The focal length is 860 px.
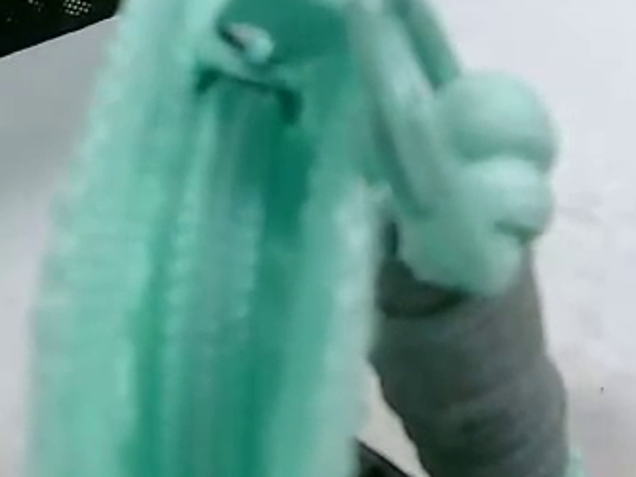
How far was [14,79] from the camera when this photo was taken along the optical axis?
0.404 metres

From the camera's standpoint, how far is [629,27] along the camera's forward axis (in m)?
0.411

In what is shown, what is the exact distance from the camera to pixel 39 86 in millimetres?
401

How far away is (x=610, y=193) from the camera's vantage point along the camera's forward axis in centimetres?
34.1

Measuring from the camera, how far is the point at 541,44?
1.339 feet

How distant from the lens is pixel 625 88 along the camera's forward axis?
382mm

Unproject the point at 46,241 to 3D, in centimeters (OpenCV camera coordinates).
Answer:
(-10.8, 0.1, 34.3)

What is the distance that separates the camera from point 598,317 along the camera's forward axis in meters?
0.303

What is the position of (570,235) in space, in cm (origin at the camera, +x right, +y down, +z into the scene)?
(9.5, -0.1, 32.9)

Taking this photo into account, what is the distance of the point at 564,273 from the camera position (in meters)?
0.317

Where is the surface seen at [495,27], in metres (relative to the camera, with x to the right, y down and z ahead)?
(0.086, -0.102, 0.420)

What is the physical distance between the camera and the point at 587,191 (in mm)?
343
